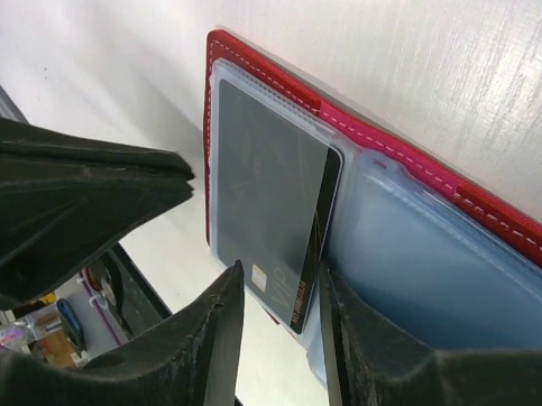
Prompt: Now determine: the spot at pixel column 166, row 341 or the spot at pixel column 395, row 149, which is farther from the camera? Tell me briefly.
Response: Probably the spot at pixel column 395, row 149.

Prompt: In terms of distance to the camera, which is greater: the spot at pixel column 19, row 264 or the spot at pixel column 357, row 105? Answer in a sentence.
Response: The farther one is the spot at pixel column 19, row 264.

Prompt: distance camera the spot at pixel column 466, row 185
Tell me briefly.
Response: About 3.7 in from the camera.

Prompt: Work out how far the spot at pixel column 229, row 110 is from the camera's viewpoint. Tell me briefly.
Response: About 6.0 in from the camera.

